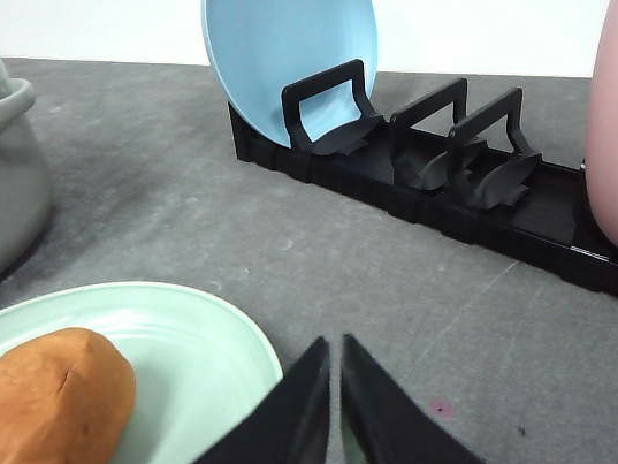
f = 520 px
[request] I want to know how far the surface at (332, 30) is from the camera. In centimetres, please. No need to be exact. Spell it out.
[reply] Fifty centimetres
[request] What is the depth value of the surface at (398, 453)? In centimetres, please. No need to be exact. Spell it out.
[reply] Eight centimetres
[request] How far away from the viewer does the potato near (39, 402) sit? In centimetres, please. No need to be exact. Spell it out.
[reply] Twenty centimetres
